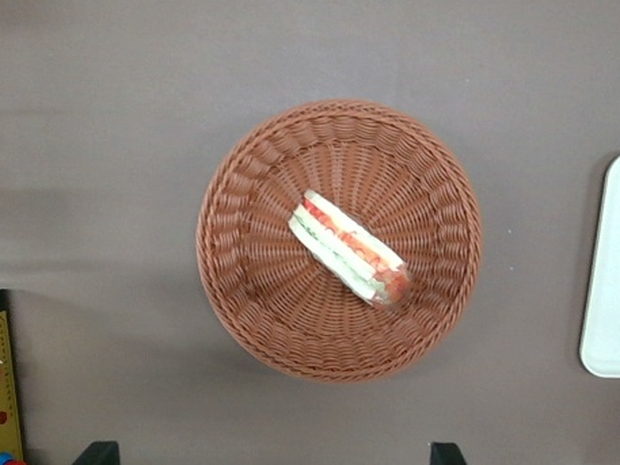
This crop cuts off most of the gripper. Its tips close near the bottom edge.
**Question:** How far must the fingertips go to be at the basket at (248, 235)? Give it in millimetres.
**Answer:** I'd put it at 443 millimeters.

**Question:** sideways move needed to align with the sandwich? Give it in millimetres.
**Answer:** Should be 44 millimeters to the right.

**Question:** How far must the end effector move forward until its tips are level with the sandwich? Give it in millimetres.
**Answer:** Roughly 347 millimeters ahead of the tips.

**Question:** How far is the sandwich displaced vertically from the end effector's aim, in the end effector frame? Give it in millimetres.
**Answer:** 29 millimeters up in the wrist view.

